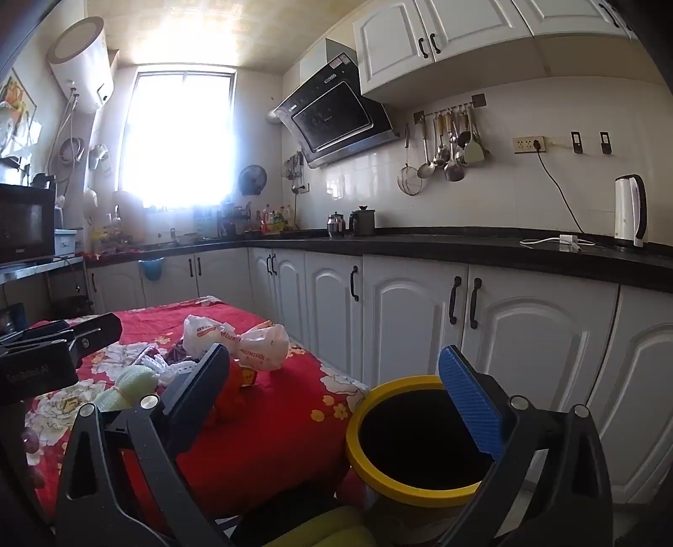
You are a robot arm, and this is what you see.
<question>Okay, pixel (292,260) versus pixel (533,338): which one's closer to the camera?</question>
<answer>Pixel (533,338).</answer>
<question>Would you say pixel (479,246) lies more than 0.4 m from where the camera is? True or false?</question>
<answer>True.</answer>
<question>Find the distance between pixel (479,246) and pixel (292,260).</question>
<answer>0.97 m.</answer>
